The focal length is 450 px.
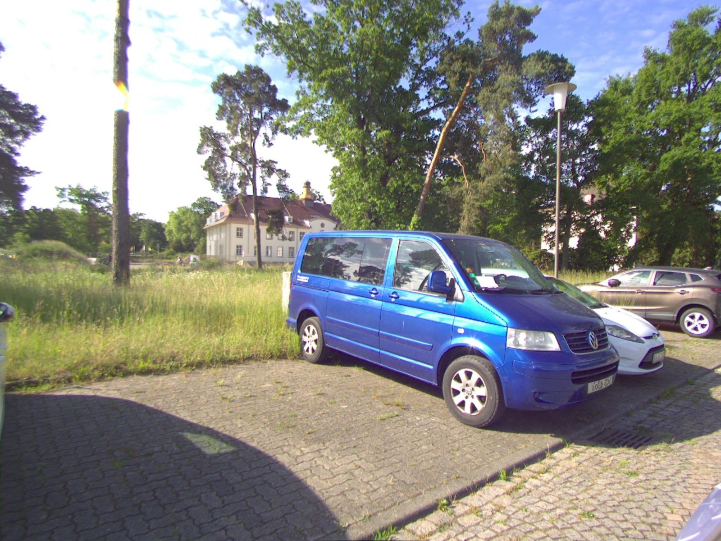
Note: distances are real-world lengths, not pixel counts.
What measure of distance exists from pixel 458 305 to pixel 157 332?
184 inches

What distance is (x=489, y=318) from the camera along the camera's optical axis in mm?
4283

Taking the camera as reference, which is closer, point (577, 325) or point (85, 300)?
point (577, 325)

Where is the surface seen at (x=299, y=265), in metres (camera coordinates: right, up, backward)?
(-0.96, 0.07, -7.15)

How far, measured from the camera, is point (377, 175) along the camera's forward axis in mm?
35910

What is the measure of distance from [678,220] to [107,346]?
163ft

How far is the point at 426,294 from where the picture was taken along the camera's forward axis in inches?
192

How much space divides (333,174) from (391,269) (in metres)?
34.4

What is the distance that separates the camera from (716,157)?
39487 mm

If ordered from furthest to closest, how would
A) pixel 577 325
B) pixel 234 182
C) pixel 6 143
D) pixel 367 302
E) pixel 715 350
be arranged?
pixel 234 182, pixel 6 143, pixel 715 350, pixel 367 302, pixel 577 325

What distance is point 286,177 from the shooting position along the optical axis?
160 ft

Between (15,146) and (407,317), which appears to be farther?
(15,146)

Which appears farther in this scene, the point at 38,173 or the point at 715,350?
the point at 38,173

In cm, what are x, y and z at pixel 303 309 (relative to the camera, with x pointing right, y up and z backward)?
(-90, -59, -706)

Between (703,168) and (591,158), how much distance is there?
32.7 feet

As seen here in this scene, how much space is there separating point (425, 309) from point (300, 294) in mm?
2736

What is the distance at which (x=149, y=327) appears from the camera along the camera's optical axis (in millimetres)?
6807

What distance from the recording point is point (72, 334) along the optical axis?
652 cm

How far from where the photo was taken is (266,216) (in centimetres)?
4822

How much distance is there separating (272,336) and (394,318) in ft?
8.19

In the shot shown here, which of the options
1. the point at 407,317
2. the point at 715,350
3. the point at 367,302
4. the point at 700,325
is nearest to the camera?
the point at 407,317

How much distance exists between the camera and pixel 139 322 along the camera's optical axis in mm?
7123

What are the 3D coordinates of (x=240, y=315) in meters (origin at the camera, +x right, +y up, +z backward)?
(-2.16, -0.78, -8.12)
